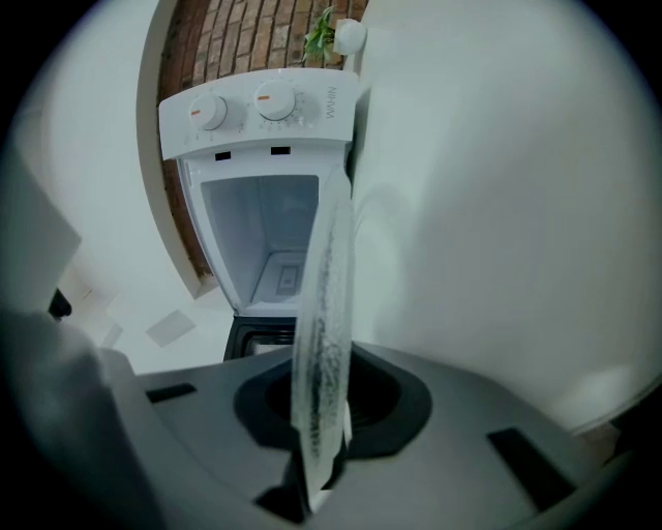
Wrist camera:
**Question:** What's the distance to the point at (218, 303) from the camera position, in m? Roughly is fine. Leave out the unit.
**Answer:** 0.60

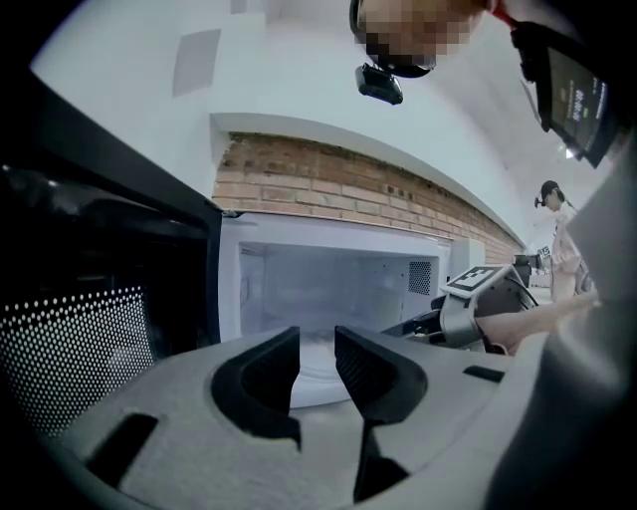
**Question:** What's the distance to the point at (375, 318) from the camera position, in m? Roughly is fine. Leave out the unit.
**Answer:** 0.34

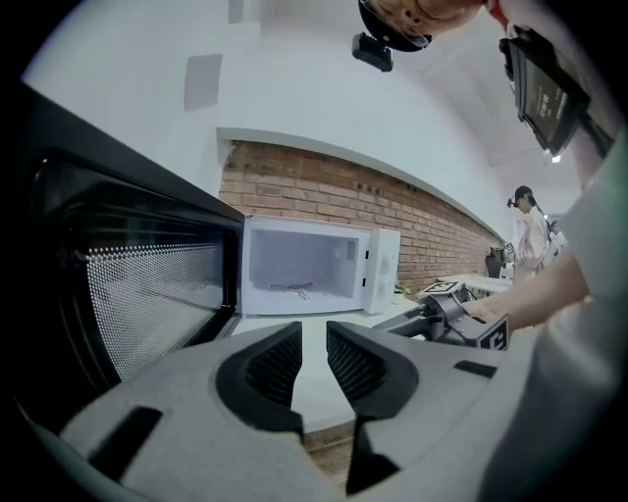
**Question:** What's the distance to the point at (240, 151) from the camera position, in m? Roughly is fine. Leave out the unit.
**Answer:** 0.61

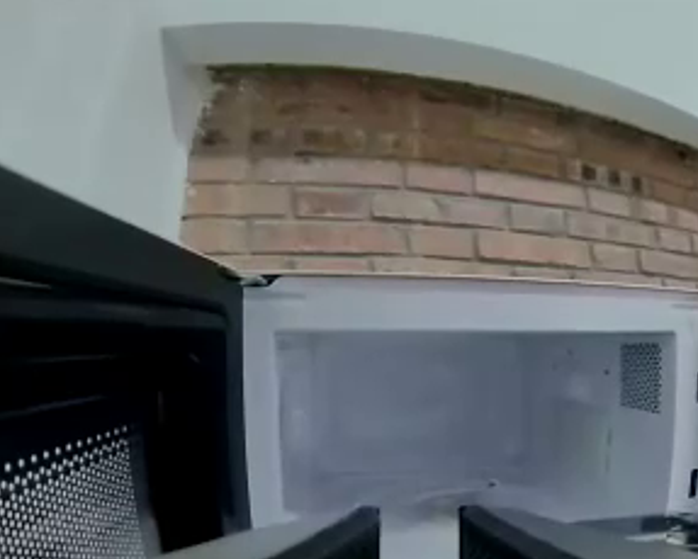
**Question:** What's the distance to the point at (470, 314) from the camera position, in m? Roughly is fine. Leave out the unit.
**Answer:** 0.20

